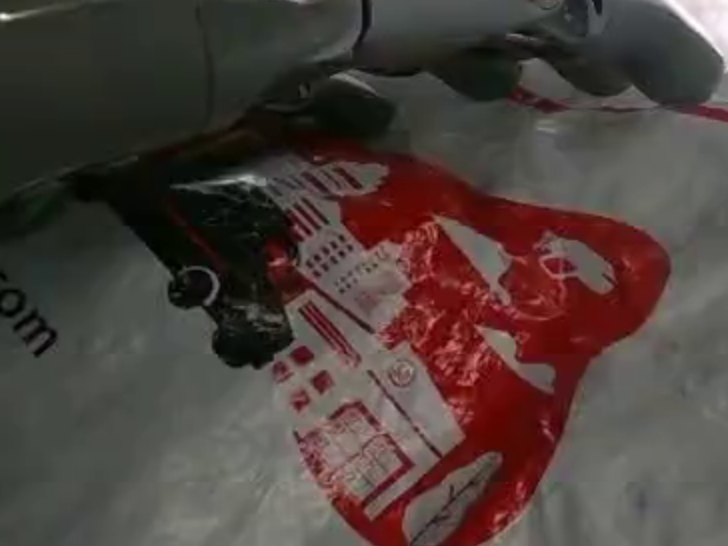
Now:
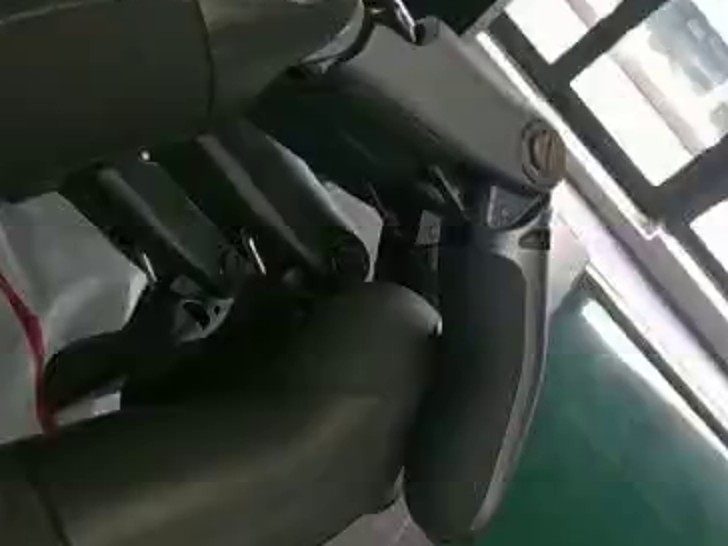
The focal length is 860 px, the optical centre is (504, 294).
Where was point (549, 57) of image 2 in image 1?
out of view
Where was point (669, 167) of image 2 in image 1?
out of view
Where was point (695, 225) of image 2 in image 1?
out of view
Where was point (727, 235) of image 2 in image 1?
out of view
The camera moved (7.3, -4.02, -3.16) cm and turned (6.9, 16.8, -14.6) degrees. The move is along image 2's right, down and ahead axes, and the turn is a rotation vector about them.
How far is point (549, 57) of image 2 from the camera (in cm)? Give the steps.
In image 1: out of view, so can't triangulate
Depth by eye: about 253.0 cm
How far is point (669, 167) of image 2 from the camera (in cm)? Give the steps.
In image 1: out of view, so can't triangulate
Depth by eye: about 251.4 cm
